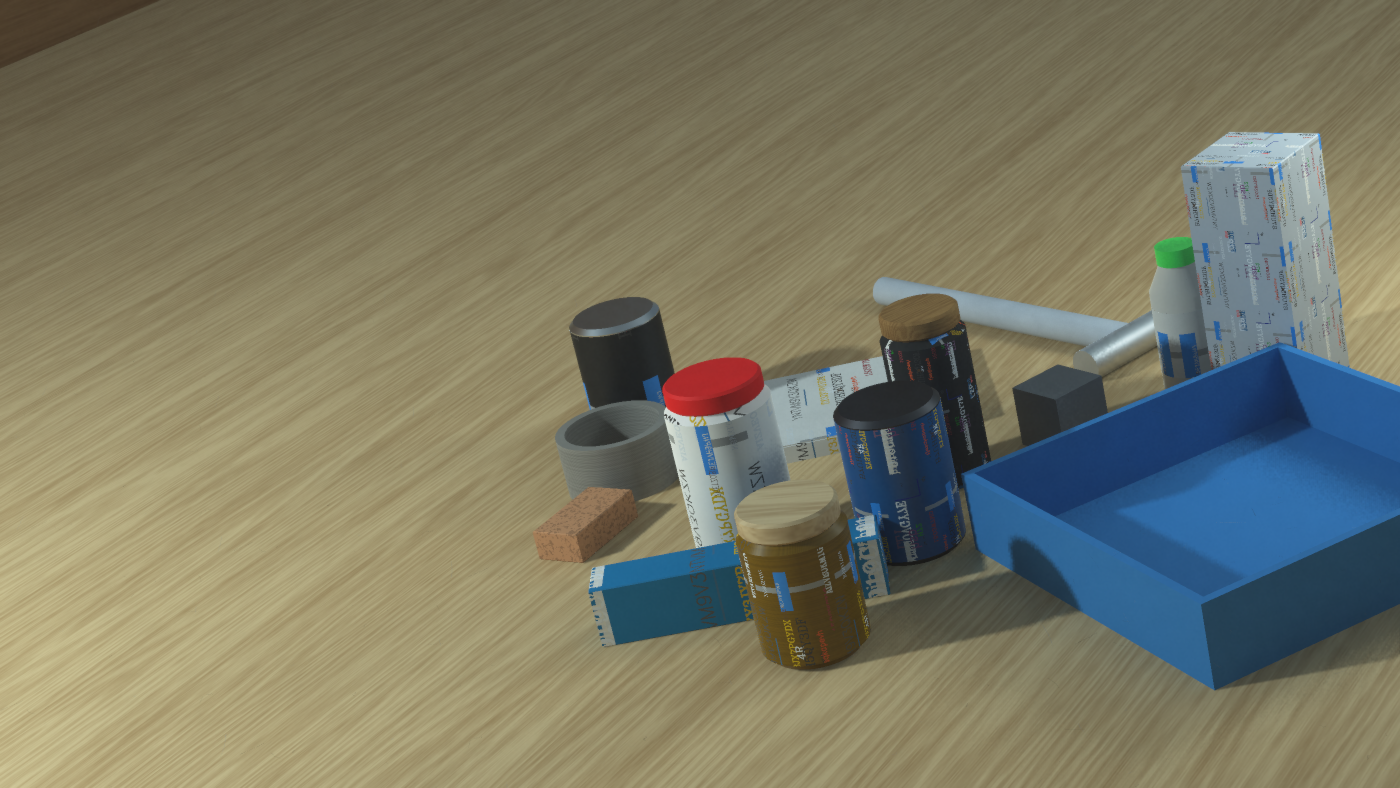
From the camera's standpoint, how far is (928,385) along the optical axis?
170.7cm

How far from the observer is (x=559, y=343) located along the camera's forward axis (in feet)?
7.28

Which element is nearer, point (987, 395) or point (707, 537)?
point (707, 537)

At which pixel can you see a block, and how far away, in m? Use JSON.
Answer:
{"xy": [1057, 402], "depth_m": 1.738}

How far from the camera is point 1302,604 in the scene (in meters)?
1.43

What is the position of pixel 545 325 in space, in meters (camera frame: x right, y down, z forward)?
(-0.146, -0.065, 2.275)

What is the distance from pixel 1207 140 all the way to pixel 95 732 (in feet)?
4.05

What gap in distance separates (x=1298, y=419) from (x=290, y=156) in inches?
67.57

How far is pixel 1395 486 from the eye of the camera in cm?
159.3

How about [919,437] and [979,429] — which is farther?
[979,429]

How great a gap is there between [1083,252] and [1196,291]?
36.9cm

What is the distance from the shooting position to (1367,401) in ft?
5.36

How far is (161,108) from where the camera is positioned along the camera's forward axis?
11.637 ft

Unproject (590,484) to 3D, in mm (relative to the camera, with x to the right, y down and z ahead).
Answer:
(-84, 70, 1850)

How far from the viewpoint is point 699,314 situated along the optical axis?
7.248 ft

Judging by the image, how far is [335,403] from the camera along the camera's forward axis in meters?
2.20

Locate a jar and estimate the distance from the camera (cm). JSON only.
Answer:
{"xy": [940, 364], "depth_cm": 170.1}

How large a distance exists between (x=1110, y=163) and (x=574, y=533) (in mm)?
837
